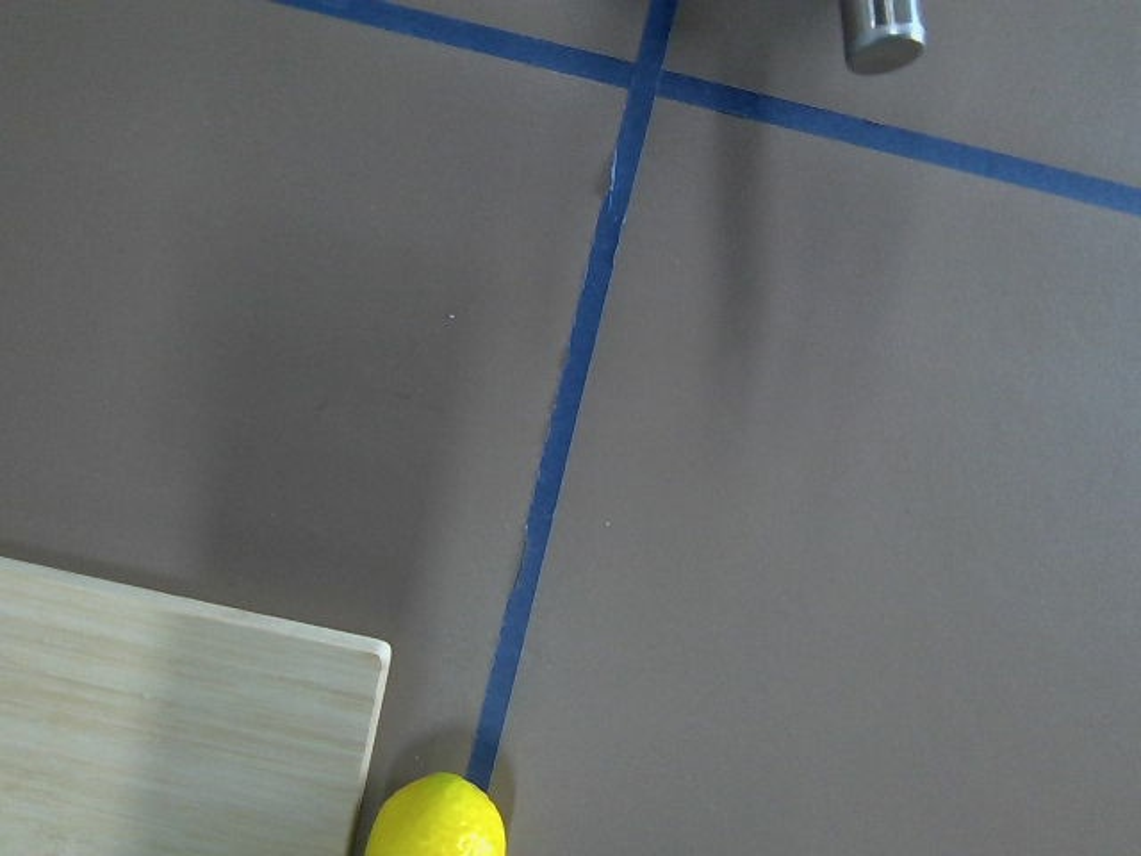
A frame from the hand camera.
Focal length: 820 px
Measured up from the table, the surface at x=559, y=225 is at 0 millimetres.
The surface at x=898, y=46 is 118 millimetres above the table.
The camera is 326 millimetres above the table.
